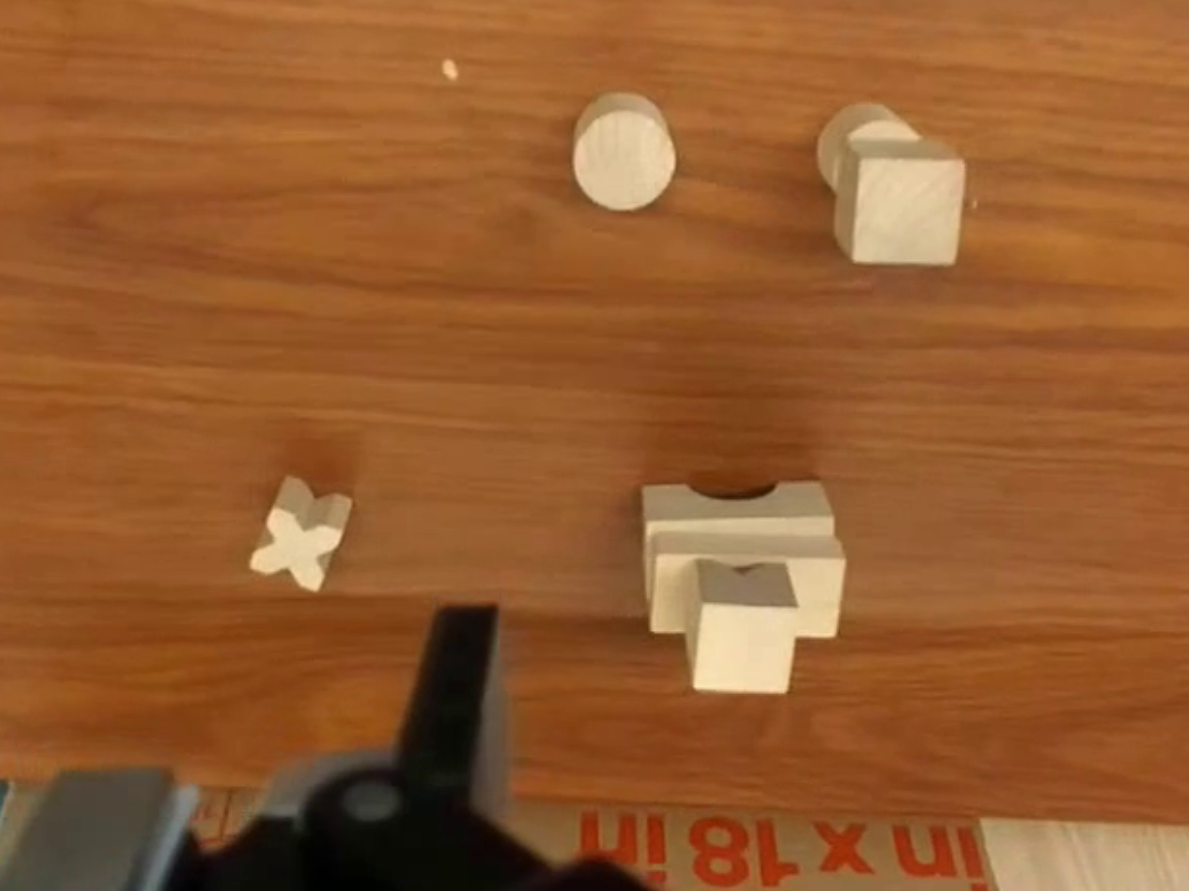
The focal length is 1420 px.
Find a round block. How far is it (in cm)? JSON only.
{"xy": [624, 159], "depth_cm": 41.0}
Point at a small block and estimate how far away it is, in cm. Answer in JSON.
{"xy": [899, 184], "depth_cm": 38.4}
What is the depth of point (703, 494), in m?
0.490
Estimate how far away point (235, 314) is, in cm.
45.7
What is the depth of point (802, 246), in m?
0.453
